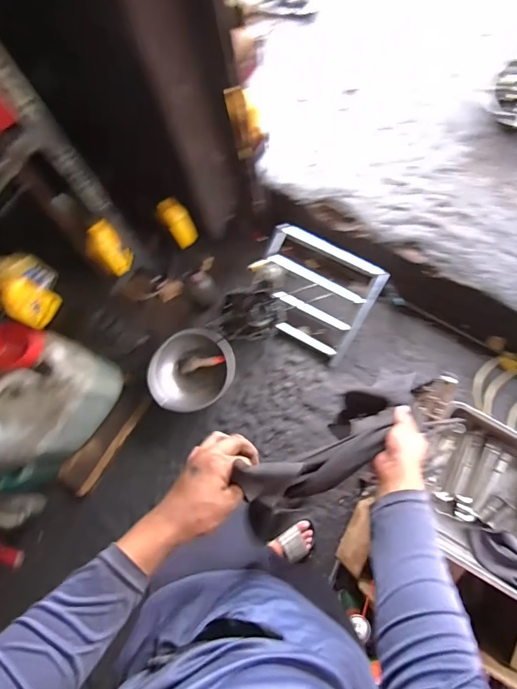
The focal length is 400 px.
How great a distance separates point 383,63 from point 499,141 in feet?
1.77

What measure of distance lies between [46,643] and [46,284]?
4.000 feet

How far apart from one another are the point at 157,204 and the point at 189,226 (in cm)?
14.4

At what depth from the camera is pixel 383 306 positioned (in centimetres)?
147.7

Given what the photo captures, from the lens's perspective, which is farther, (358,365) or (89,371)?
(358,365)

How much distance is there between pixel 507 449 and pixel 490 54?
161.3cm

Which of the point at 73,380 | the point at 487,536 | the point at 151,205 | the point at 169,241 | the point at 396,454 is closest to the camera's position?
the point at 396,454

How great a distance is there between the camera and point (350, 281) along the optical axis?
150.6 cm

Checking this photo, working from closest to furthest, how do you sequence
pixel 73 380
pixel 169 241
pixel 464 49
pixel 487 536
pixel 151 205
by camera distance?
pixel 487 536, pixel 73 380, pixel 151 205, pixel 169 241, pixel 464 49

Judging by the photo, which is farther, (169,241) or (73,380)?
(169,241)

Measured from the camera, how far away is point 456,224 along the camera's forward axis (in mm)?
1365

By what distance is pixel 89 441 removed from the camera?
138.6cm

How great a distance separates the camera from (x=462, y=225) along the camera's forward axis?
53.82 inches

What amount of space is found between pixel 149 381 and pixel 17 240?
76.4 cm

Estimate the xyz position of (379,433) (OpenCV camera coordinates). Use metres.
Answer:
(0.171, 0.126, 0.538)

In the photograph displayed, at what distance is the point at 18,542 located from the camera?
135.9cm

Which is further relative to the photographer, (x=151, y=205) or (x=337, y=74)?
(x=337, y=74)

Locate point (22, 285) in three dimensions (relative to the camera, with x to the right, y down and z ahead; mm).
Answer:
(-720, -173, 1264)

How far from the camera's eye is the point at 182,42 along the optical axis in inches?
34.28

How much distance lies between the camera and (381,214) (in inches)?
53.47

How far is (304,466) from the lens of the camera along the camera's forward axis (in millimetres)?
483

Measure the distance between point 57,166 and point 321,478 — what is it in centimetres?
94.5

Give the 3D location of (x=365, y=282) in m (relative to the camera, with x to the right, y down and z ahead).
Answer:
(0.401, -0.225, 1.472)
